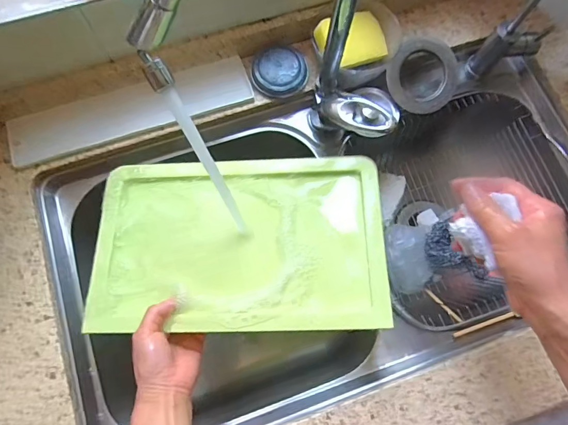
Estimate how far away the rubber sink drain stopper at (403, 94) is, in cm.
59.8
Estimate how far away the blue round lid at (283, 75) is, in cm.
58.0
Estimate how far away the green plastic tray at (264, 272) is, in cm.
49.4
